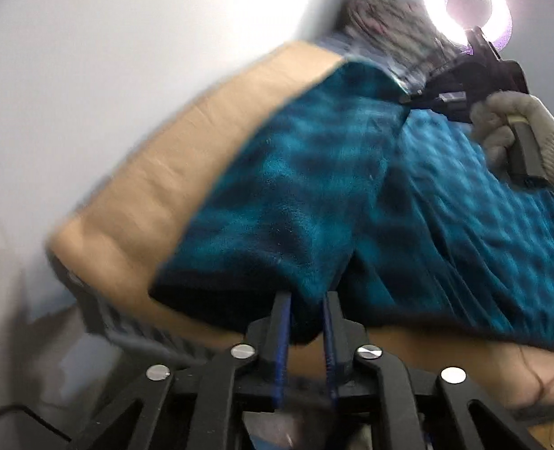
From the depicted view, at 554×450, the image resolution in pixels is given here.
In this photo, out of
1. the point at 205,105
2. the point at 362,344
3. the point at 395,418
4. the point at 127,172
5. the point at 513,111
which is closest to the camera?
the point at 395,418

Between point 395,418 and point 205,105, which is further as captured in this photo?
point 205,105

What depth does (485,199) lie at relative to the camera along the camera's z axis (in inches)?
12.31

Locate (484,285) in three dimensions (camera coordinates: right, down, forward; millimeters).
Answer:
(202, 60, 213)

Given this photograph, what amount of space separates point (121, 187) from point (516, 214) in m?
0.51

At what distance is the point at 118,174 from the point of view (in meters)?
0.21

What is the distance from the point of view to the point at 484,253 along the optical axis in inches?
9.40

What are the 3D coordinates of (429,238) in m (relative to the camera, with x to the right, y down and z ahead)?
(0.138, 0.012, 0.227)

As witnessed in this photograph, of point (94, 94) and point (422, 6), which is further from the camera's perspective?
point (422, 6)

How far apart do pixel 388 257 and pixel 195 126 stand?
0.754 ft

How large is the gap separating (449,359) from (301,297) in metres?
0.15

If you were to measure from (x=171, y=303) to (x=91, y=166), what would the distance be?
158 millimetres

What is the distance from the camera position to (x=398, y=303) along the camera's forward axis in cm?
18.3

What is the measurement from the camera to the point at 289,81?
1.306 feet

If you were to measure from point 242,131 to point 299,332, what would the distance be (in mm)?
229

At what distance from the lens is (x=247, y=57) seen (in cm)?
41.0

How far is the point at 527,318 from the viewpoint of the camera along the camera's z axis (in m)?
0.19

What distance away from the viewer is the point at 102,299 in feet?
0.51

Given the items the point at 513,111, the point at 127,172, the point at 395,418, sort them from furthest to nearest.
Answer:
the point at 127,172 > the point at 513,111 > the point at 395,418

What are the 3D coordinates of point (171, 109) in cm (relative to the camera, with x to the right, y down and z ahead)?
(-12.6, -13.3, 28.8)

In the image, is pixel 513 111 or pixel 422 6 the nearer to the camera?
pixel 513 111

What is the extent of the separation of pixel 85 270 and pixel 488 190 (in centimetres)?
49.1

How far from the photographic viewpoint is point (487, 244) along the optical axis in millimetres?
254
